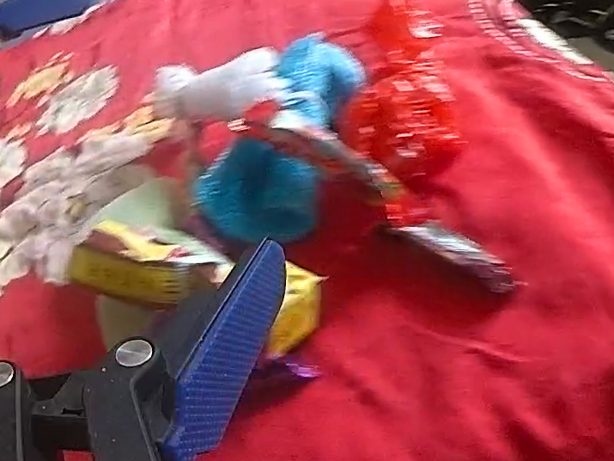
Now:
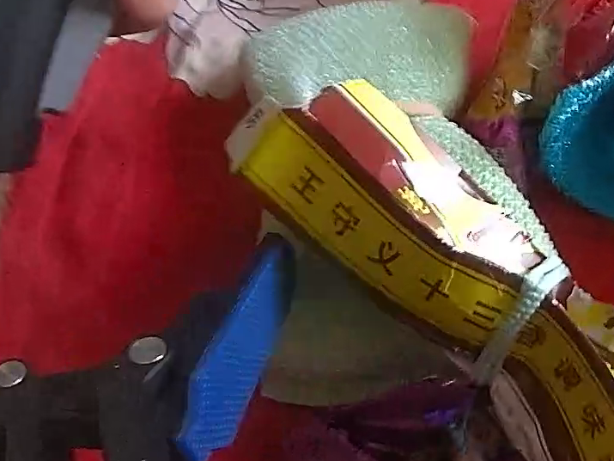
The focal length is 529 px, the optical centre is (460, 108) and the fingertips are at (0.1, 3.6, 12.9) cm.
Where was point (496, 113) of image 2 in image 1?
[188, 217]
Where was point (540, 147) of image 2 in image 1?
[213, 221]
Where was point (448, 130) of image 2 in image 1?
[164, 232]
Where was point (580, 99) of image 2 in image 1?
[210, 187]
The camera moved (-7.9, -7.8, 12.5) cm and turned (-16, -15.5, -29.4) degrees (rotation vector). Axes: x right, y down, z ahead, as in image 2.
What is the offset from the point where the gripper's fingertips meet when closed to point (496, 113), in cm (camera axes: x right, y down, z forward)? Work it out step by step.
In image 1: (188, 217)
Lens distortion: noticeable, but triangulation still works here
Corrected for the turn = (188, 217) rotated by (16, 15.5, 29.4) degrees = (363, -31)
Shift in y = -31 − 113 = -144 px
Pixels from centre = -31 − 108 = -139 px
Depth = (focal length × move down − pixels from centre × move ahead) / shift = (529 × (-7.8) − (-139) × 12.5) / (-144) = (-4126.2 − (-1737.5)) / (-144) = -2388.7 / (-144) = 16.6 cm
Right of the camera = (x − centre x) × depth / focal length = (496 − 460) × 16.6 / 529 = 1.1 cm
Down from the camera = (y − centre y) × depth / focal length = (113 − 108) × 16.6 / 529 = 0.2 cm
From the fingertips = (right, down, depth) − fingertips = (1.1, 0.2, 16.6) − (0.1, 3.6, 12.9) = (1.0, -3.4, 3.7) cm
Between the fingers? no
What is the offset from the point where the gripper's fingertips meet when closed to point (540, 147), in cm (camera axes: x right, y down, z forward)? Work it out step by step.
In image 1: (213, 221)
Lens distortion: noticeable, but triangulation still works here
Corrected for the turn = (213, 221) rotated by (16, 15.5, 29.4) degrees = (380, -17)
Shift in y = -17 − 147 = -164 px
Pixels from centre = -17 − 108 = -125 px
Depth = (focal length × move down − pixels from centre × move ahead) / shift = (529 × (-7.8) − (-125) × 12.5) / (-164) = (-4126.2 − (-1562.5)) / (-164) = -2563.7 / (-164) = 15.6 cm
Right of the camera = (x − centre x) × depth / focal length = (540 − 460) × 15.6 / 529 = 2.4 cm
Down from the camera = (y − centre y) × depth / focal length = (147 − 108) × 15.6 / 529 = 1.2 cm
From the fingertips = (right, down, depth) − fingertips = (2.4, 1.2, 15.6) − (0.1, 3.6, 12.9) = (2.3, -2.4, 2.7) cm
Between the fingers? no
